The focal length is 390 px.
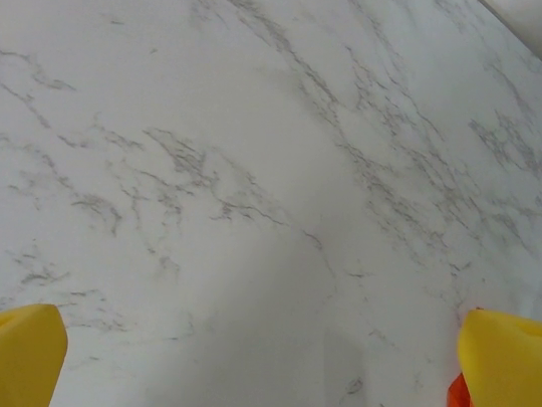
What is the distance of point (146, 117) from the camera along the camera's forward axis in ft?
0.718

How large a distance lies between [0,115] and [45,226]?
58mm

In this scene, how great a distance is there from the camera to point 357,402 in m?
0.251

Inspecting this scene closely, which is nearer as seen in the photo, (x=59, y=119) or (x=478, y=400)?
(x=478, y=400)

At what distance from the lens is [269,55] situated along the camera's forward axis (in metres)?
0.275

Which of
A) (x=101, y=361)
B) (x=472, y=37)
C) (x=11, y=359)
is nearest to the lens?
(x=11, y=359)

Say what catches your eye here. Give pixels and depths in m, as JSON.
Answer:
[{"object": "marble table", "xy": [239, 118], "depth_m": 0.251}]

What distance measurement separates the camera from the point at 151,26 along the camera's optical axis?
0.233 m

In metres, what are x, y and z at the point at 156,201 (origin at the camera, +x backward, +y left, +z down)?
(-0.212, 0.063, -0.001)

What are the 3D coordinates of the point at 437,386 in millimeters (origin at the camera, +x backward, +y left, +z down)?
(-289, -122, 134)

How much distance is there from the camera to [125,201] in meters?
0.204

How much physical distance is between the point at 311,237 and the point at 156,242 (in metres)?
0.103

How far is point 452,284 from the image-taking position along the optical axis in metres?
0.322

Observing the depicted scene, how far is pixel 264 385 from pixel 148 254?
0.325 feet

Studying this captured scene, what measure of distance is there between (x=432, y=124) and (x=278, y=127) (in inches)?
6.50

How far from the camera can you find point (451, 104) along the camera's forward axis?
14.79 inches

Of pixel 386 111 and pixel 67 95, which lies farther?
pixel 386 111

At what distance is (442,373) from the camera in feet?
0.966
